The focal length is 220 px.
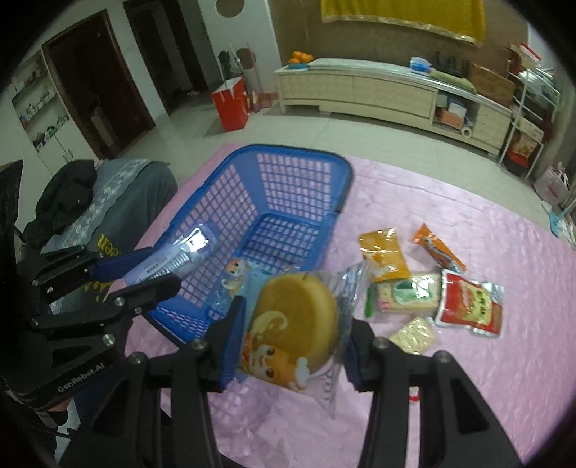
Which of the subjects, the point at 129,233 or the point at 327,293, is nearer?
the point at 327,293

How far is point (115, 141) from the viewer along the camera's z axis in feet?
7.786

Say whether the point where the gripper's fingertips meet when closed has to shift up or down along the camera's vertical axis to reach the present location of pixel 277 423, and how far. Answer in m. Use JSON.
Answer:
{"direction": "down", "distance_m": 0.182}

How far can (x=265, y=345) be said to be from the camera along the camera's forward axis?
8.6 cm

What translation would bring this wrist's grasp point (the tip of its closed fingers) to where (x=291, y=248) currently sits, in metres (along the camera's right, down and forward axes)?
(0.003, -0.031, 0.212)

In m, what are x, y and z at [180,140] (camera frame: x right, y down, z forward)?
(-0.976, -0.937, 1.646)

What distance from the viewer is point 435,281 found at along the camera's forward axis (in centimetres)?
25.8

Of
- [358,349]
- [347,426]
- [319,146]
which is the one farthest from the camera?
[319,146]

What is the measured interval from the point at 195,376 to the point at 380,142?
1405mm

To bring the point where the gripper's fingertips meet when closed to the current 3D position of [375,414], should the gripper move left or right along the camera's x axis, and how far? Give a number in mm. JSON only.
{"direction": "right", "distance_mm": 24}

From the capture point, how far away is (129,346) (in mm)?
279

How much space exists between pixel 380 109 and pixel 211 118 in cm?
150.7

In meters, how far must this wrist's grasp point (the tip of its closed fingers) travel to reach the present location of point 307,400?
0.177

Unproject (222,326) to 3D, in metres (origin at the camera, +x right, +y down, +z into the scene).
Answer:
(-0.029, 0.035, 0.087)

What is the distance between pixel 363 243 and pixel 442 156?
121.7 cm

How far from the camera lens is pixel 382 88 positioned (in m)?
1.042

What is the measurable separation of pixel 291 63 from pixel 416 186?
4.752 ft

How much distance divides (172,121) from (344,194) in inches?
107.75

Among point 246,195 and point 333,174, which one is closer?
point 333,174

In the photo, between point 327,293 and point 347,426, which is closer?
point 327,293

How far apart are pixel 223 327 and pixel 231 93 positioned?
1603 millimetres

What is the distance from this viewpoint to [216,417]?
21.3 centimetres

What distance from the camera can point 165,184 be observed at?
0.665m

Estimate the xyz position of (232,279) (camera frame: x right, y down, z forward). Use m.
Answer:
(-0.076, 0.046, 0.285)

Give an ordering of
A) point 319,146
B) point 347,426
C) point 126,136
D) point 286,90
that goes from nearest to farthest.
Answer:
point 347,426
point 319,146
point 286,90
point 126,136

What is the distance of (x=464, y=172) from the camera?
0.935 meters

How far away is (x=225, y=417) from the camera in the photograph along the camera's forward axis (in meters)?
0.213
